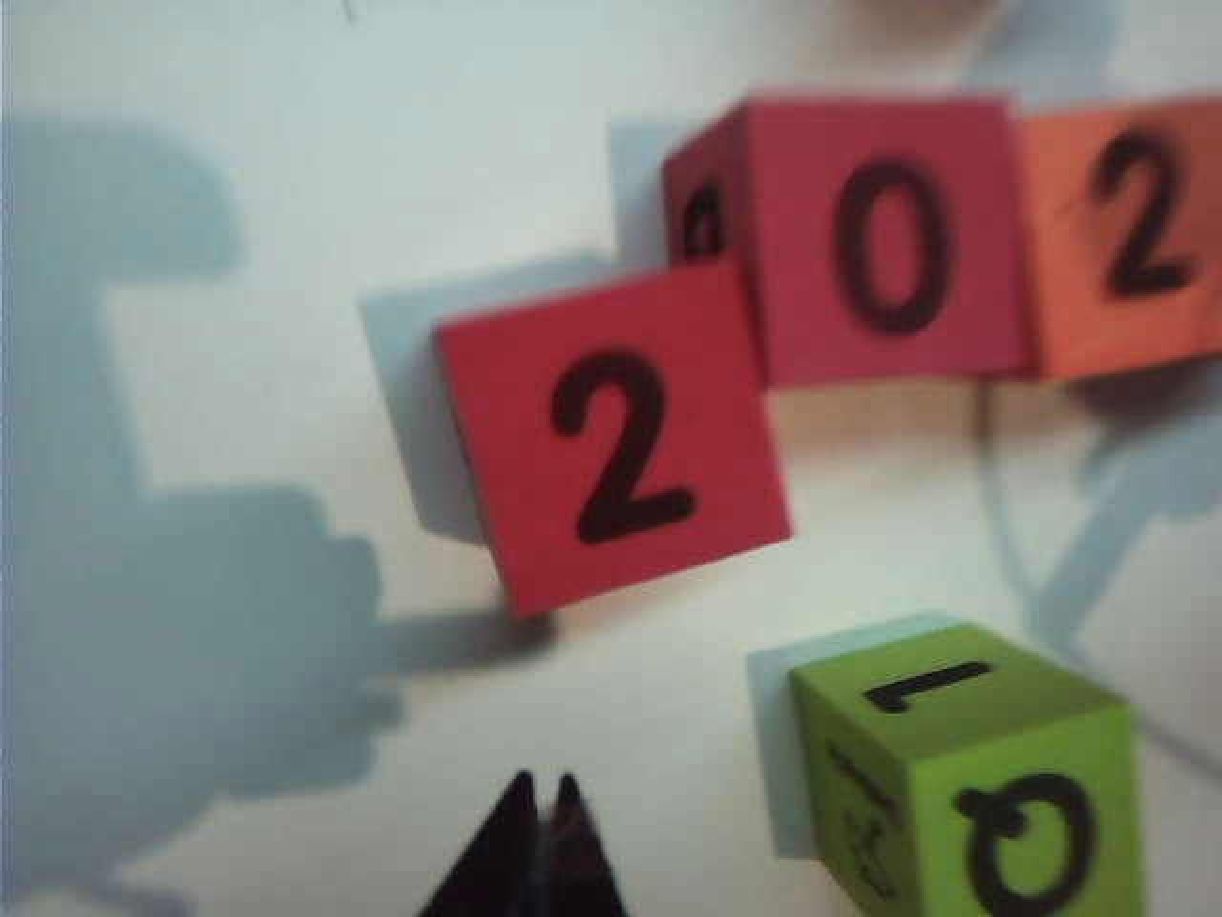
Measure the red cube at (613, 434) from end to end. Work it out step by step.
Actual span ≈ 4.9 cm
Endpoints: (475, 471), (759, 396)
Span in pixels = √((759 - 475)² + (471 - 396)²) = 294 px
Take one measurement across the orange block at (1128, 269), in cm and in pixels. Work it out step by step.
Actual span ≈ 4.8 cm
Endpoints: (1118, 105), (1135, 366)
Span in pixels = √((1135 - 1118)² + (366 - 105)²) = 262 px
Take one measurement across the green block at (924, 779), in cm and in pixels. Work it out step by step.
Actual span ≈ 6.9 cm
Endpoints: (809, 788), (1131, 764)
Span in pixels = √((1131 - 809)² + (788 - 764)²) = 323 px
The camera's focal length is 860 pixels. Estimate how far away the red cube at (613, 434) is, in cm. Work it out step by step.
Distance from the camera = focal length · actual span / span in pixels = 860 · 4.9 / 294 = 14.3 cm
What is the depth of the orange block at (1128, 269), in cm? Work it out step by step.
Distance from the camera = focal length · actual span / span in pixels = 860 · 4.8 / 262 = 15.8 cm
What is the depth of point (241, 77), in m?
0.169
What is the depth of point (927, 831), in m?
0.163
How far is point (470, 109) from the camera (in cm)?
18.0
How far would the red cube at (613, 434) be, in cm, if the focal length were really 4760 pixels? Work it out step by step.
Distance from the camera = focal length · actual span / span in pixels = 4760 · 4.9 / 294 = 79.3 cm
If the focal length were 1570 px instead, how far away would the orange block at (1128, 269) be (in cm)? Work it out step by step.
Distance from the camera = focal length · actual span / span in pixels = 1570 · 4.8 / 262 = 28.8 cm
